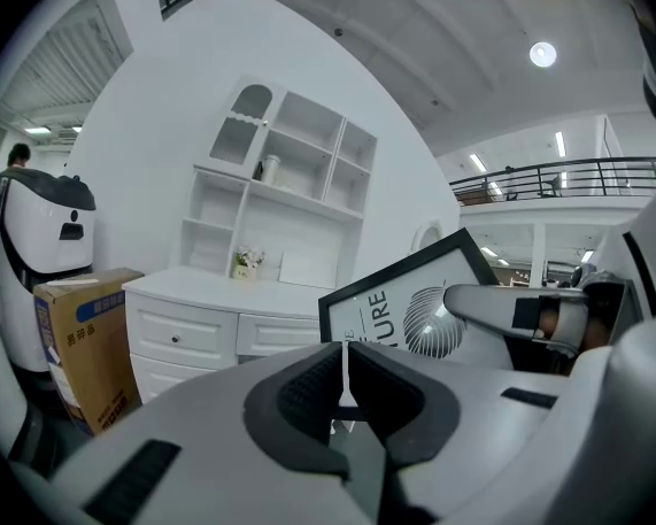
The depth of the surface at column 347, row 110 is 116 cm.
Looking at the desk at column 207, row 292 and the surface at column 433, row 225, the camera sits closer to the desk at column 207, row 292.
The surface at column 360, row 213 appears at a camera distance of 107 cm.
